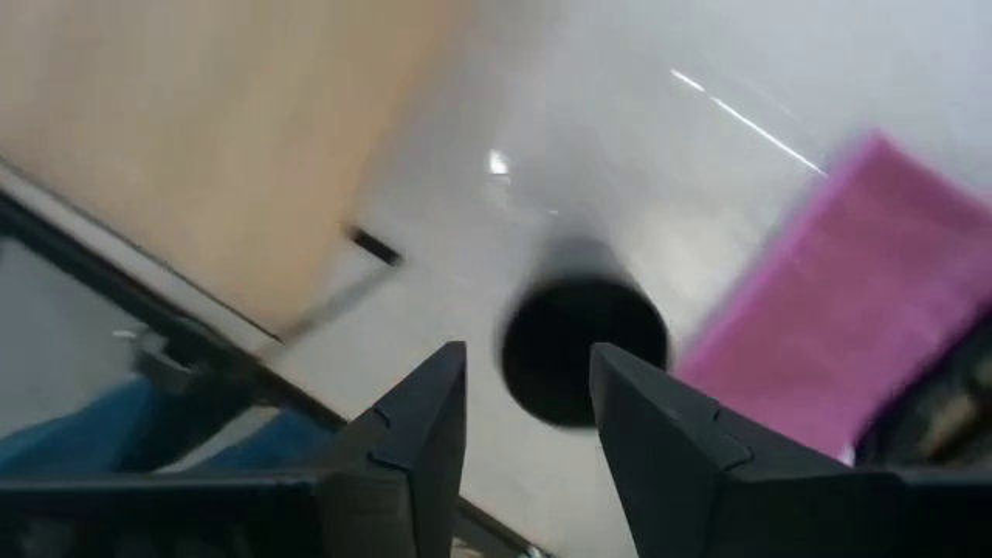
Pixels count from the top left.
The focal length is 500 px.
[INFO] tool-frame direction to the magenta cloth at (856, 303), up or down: down
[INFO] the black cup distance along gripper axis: 106 mm
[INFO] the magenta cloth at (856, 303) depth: 311 mm
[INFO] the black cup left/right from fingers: right by 28 mm
